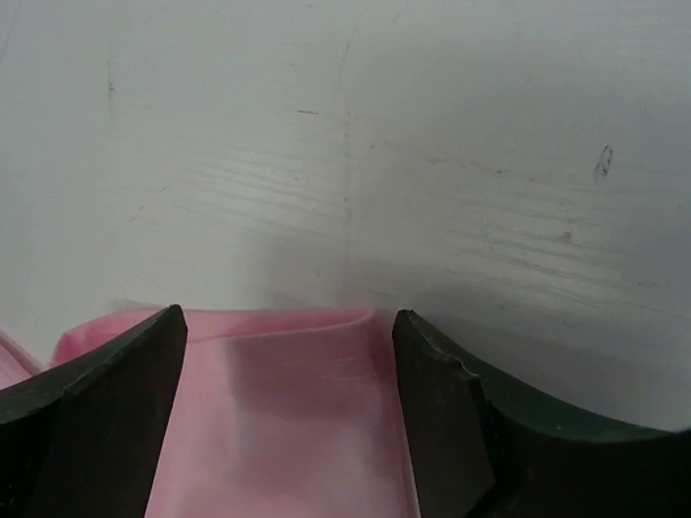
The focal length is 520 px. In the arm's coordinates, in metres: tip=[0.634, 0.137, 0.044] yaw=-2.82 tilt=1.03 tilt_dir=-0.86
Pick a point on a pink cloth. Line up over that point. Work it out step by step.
Pink cloth: at (285, 474)
Where the gripper would land: (322, 318)
Offset right in the image ≈ -0.017 m
Offset up in the image ≈ -0.053 m
Image right, in the arm's axes = (cos(yaw), sin(yaw)) = (cos(-2.82), sin(-2.82)) = (-0.949, -0.316)
Image up, in the arm's axes = (-sin(yaw), cos(yaw)) = (0.316, -0.949)
Move = offset right × image right + offset up × image up = -0.017 × (-0.949, -0.316) + (-0.053) × (0.316, -0.949) = (-0.001, 0.056) m
Goal = tip + move = (0.634, 0.137) + (-0.001, 0.056) = (0.633, 0.193) m
Length of the move = √((-0.001)² + 0.056²) = 0.056 m
Lined up before moving (within 0.02 m)? 0.056 ≥ 0.02, so no
